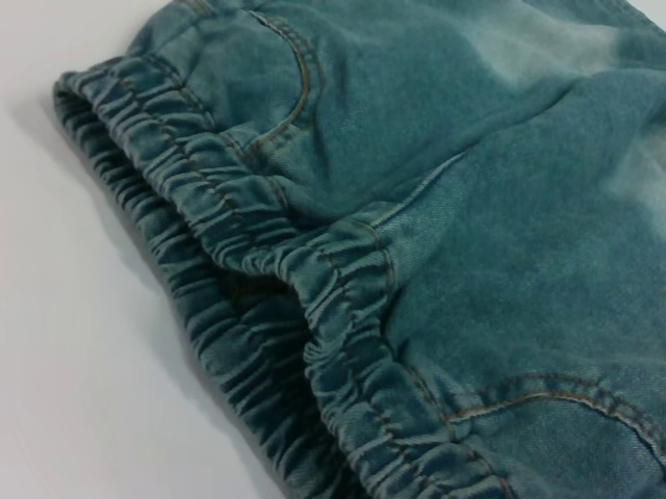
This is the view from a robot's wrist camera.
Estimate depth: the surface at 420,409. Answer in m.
0.201 meters
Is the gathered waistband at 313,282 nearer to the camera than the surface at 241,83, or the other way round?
The gathered waistband at 313,282
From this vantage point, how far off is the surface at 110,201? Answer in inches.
8.8 inches
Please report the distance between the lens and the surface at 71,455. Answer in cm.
17.5 centimeters
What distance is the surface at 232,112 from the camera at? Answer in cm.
25.0 centimeters
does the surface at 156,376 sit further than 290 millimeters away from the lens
No
